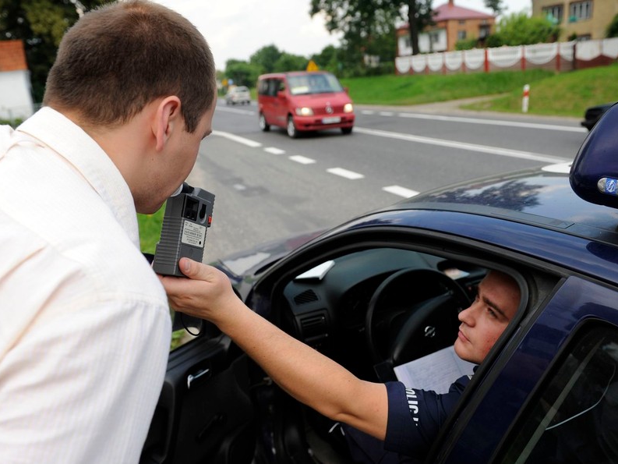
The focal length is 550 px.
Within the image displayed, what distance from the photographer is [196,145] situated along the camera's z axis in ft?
4.53

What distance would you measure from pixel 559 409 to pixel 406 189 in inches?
253

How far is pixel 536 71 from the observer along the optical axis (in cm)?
2616

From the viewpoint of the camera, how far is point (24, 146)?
108cm

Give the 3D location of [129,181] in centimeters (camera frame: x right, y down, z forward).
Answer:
(-39, -11, 122)

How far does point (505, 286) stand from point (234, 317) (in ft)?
2.46

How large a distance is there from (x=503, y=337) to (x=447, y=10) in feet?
261

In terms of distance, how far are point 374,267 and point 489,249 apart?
46.1 inches

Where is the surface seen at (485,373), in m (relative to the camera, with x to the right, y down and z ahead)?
(0.42, 0.33, 1.31)

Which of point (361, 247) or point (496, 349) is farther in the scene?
point (361, 247)

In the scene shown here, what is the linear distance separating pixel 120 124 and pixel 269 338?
676mm

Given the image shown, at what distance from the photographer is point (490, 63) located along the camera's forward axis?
2857cm

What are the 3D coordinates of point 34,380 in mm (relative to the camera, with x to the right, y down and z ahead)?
(-411, 223, 832)

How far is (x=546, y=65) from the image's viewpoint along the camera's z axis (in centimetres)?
2698

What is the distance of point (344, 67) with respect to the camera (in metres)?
47.4

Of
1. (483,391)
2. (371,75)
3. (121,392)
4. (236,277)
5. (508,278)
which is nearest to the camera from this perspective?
(121,392)

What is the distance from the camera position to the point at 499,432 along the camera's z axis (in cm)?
123

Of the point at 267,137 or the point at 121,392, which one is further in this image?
the point at 267,137

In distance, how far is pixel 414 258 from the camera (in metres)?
2.66

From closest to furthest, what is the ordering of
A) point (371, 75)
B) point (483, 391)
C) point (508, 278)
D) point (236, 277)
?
point (483, 391) → point (508, 278) → point (236, 277) → point (371, 75)

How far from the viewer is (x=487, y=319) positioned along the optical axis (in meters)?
1.61

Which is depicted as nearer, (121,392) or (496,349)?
(121,392)

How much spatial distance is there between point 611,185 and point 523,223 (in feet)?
1.01
